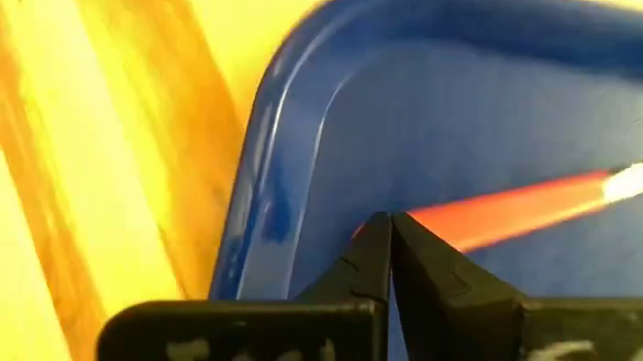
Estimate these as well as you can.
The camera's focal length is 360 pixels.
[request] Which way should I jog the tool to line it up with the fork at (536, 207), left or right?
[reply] right
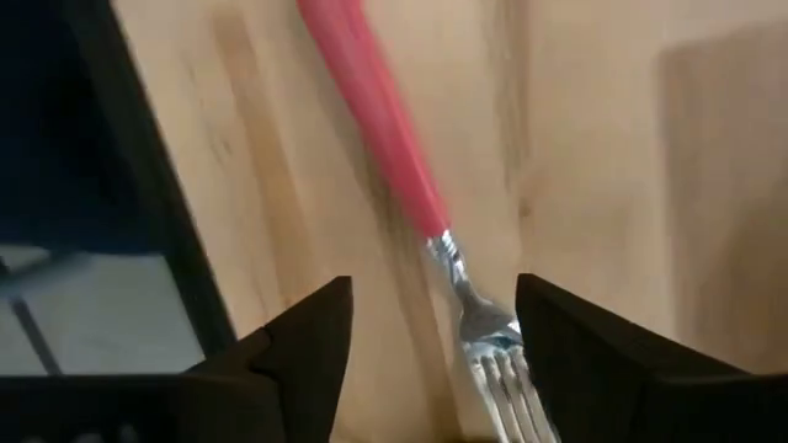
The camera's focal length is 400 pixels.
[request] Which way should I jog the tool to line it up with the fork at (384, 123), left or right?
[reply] left
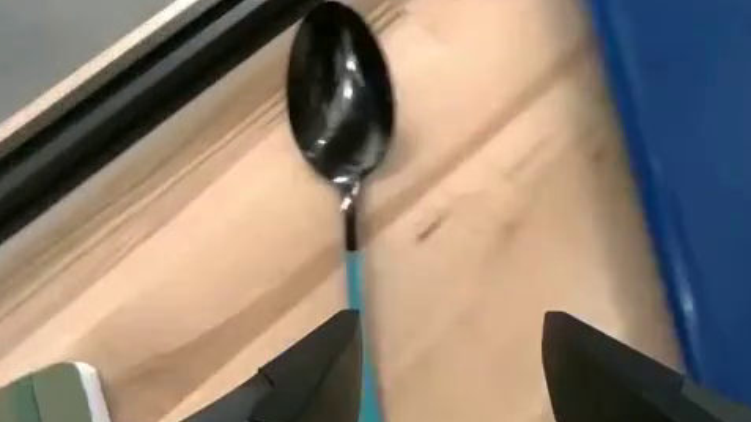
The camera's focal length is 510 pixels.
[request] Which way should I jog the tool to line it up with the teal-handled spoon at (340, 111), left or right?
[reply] left
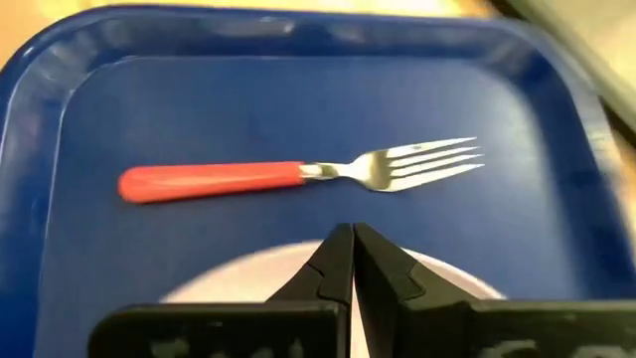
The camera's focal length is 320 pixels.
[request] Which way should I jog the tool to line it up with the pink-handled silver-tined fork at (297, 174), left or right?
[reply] left
